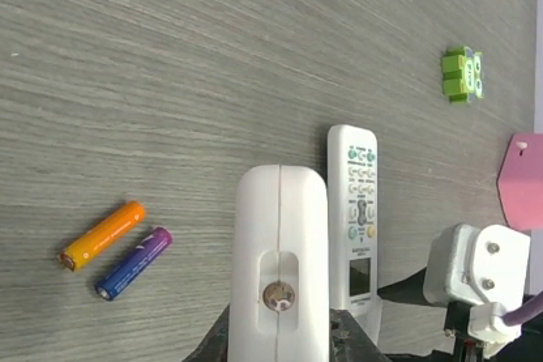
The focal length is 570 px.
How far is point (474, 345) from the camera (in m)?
0.32
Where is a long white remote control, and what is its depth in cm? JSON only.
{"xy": [351, 141], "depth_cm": 38.4}
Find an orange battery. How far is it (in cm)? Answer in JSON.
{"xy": [82, 250], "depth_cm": 23.5}
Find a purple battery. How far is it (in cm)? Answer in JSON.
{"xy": [152, 246], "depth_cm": 26.5}
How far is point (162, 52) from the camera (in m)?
0.28
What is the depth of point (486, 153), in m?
0.67
